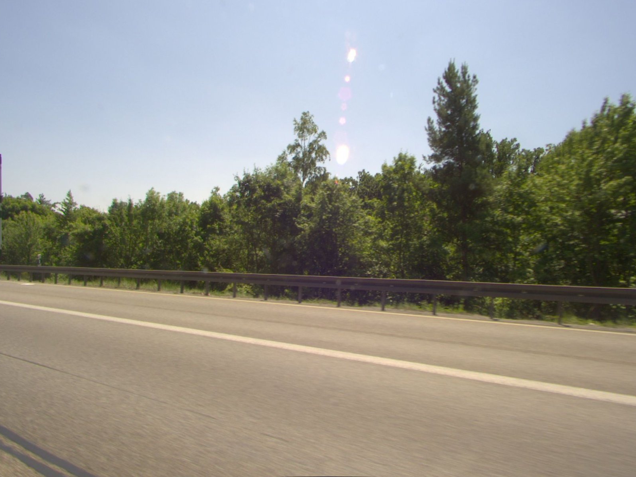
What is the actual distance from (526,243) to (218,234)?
1937cm

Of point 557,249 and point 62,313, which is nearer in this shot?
point 62,313

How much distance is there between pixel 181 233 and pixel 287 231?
9910mm

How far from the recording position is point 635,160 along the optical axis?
12.0 metres

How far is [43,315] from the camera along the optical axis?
8950 mm

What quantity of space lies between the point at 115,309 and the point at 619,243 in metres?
15.5

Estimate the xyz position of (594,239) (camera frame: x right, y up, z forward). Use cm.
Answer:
(914, -3, 1272)

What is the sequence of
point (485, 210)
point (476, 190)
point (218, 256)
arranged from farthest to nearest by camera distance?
point (218, 256)
point (485, 210)
point (476, 190)

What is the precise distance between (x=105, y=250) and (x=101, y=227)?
3.22 m

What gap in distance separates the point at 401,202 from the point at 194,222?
16289mm

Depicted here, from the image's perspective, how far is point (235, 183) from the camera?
22282mm

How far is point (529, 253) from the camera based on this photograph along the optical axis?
1630 centimetres

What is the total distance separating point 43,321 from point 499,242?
1676 cm

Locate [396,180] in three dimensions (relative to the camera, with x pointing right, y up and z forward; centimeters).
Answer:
(359, 255, 1778)

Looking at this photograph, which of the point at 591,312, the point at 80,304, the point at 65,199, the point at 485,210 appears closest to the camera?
the point at 80,304

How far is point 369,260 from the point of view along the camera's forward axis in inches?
766

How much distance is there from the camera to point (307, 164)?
26.9 m

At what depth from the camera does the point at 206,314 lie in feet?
29.1

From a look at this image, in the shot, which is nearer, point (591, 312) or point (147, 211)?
point (591, 312)

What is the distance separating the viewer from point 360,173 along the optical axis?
2035 inches

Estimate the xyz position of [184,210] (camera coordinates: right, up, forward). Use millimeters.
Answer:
(-9963, 2003, 29317)

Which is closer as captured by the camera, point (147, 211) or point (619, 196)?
point (619, 196)

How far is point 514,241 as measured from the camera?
1666cm
